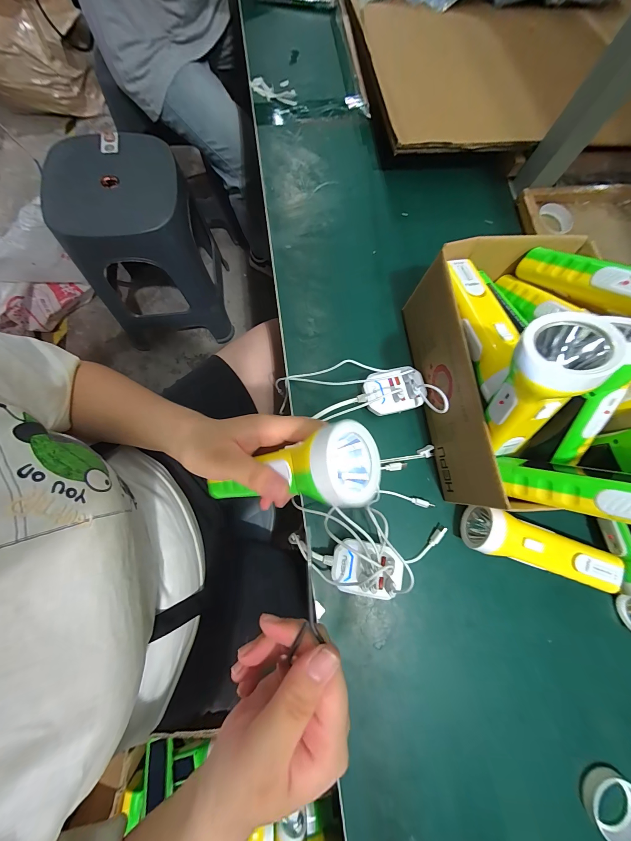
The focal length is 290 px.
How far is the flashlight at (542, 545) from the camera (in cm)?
32.8
